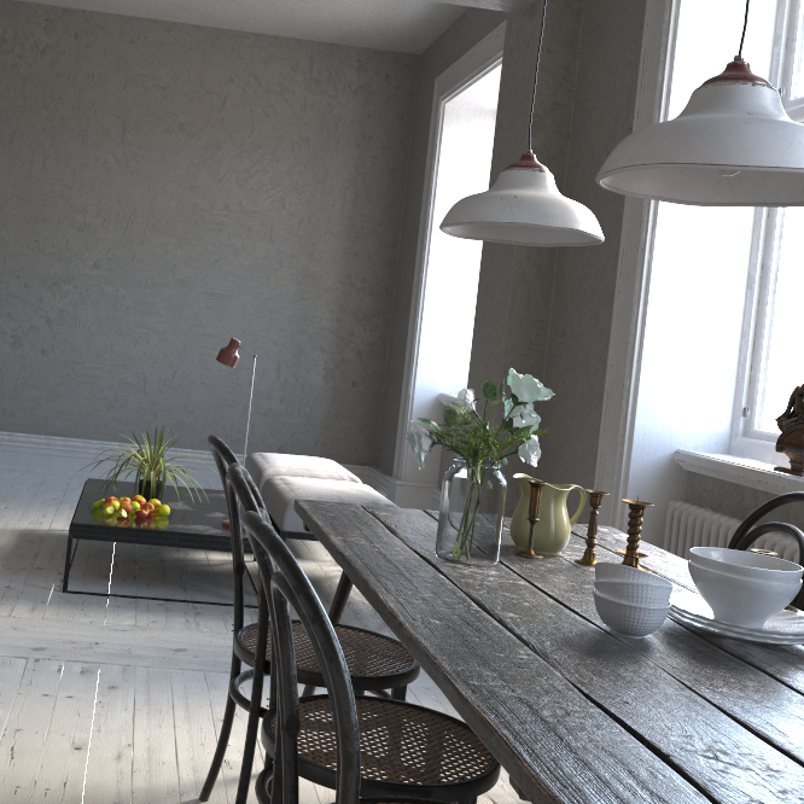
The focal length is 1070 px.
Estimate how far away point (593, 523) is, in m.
2.34
